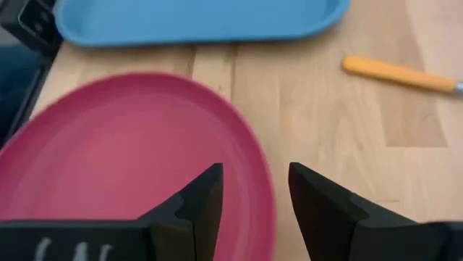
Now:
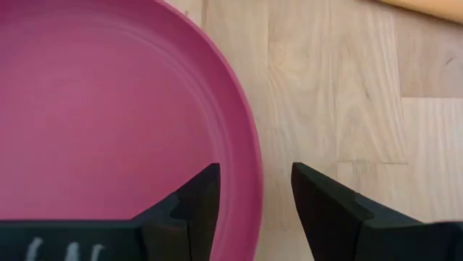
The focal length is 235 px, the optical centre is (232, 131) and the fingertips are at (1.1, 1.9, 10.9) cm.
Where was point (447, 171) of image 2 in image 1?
[431, 205]
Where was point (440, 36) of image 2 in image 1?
[416, 99]
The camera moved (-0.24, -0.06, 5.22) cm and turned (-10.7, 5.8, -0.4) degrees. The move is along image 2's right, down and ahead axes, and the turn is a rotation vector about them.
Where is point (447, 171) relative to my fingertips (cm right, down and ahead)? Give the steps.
Match in image 1: (431, 205)
Lens distortion: small
With the camera's turn undone = (431, 205) rotated by (10.7, -5.8, 0.4) degrees = (387, 156)
Parallax in x = 387 - 447 = -60 px
Pixels from centre = 387 - 232 = 155 px
Depth = (focal length * move right - pixels from centre * move ahead) / parallax = (235 * (-0.24) - 155 * 5.22) / (-60) = (-56.4 - 809.1) / (-60) = -865.5 / (-60) = 14.4 cm
Right of the camera = (x - centre x) * depth / focal length = (447 - 232) * 14.4 / 235 = 13.2 cm
Down from the camera = (y - centre y) * depth / focal length = (171 - 131) * 14.4 / 235 = 2.5 cm
From the fingertips = (right, down, depth) - fingertips = (13.2, 2.5, 14.4) - (1.1, 1.9, 10.9) = (12.1, 0.6, 3.5) cm
If I closed now, would that point be between the fingertips? no
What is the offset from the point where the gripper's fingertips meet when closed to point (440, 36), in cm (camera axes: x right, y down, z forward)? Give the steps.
Match in image 1: (416, 99)
Lens distortion: small
With the camera's turn undone = (416, 99) rotated by (10.7, -5.8, 0.4) degrees = (387, 58)
Parallax in x = 387 - 440 = -53 px
Pixels from centre = 387 - 232 = 155 px
Depth = (focal length * move right - pixels from centre * move ahead) / parallax = (235 * (-0.24) - 155 * 5.22) / (-53) = (-56.4 - 809.1) / (-53) = -865.5 / (-53) = 16.3 cm
Right of the camera ~ 14.6 cm
Down from the camera ~ -6.7 cm
From the fingertips = (right, down, depth) - fingertips = (14.6, -6.7, 16.3) - (1.1, 1.9, 10.9) = (13.5, -8.6, 5.4) cm
If I closed now, would that point be between the fingertips? no
